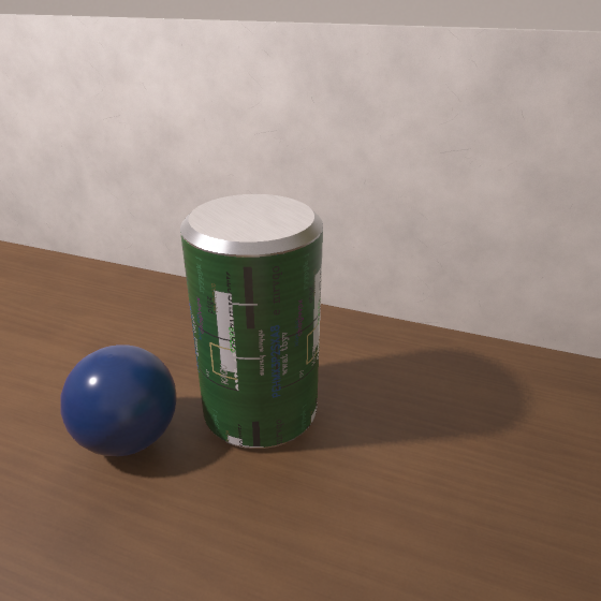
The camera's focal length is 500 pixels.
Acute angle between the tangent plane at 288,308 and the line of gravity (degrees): 0°
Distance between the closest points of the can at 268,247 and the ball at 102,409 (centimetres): 1.3 cm
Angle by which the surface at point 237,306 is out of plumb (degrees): 0°
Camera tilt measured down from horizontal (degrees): 32°
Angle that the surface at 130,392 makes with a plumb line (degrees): 42°
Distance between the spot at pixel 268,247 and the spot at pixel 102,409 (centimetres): 11.0 cm
